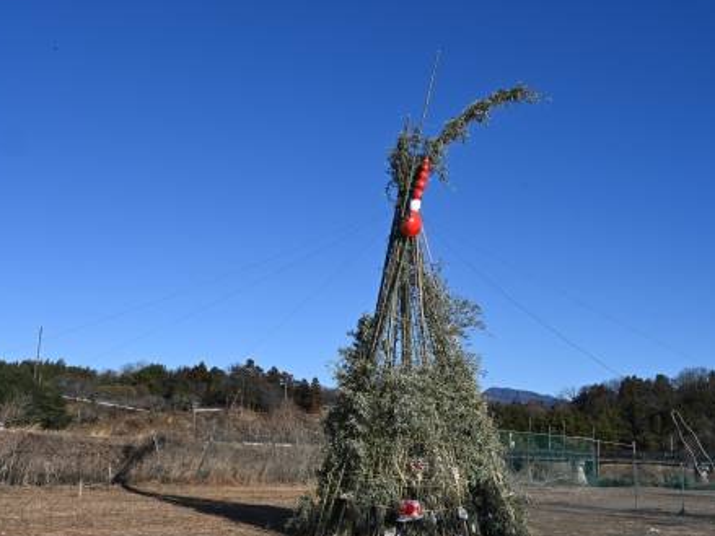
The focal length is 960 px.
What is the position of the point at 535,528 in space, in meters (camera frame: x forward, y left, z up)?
(17.31, -3.26, -4.79)

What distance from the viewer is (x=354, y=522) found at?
45.1 ft

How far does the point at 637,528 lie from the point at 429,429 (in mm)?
6940

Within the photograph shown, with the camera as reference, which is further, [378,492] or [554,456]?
[554,456]

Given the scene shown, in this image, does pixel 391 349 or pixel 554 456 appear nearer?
pixel 391 349

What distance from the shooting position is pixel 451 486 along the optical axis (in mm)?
13542

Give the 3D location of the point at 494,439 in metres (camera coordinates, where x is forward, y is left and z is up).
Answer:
(14.26, -2.06, -2.58)

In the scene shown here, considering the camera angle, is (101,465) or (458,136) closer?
(458,136)

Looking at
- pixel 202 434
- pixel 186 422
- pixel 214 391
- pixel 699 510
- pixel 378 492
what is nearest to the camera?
pixel 378 492

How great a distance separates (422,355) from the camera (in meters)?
14.5

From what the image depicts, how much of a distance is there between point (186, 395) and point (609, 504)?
4564 centimetres

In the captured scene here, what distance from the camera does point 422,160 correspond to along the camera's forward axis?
15.1 m

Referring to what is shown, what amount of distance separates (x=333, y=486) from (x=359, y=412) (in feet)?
3.86

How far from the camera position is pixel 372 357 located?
14384 mm

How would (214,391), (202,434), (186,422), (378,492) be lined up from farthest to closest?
1. (214,391)
2. (186,422)
3. (202,434)
4. (378,492)

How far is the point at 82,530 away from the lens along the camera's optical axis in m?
14.8

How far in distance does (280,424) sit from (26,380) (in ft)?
89.8

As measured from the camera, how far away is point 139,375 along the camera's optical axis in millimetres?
78086

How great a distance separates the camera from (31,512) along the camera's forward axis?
1783 centimetres

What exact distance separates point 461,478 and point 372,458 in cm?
134

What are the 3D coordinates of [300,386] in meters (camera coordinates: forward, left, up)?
(69.82, 4.15, -8.70)

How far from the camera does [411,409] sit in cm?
1347

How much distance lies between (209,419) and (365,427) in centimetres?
2694
